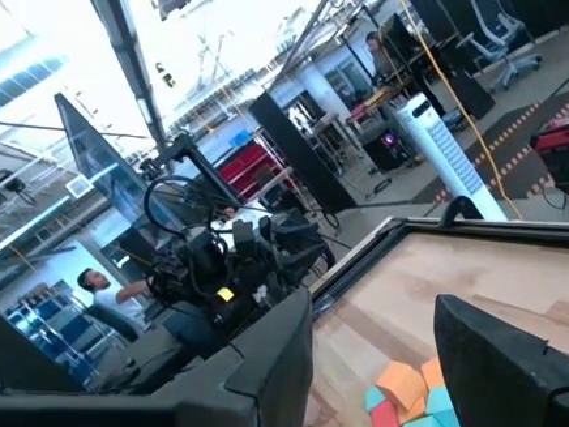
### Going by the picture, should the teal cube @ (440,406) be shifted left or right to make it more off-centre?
right

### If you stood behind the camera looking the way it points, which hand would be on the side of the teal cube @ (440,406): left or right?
right

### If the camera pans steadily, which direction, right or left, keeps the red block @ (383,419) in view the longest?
right

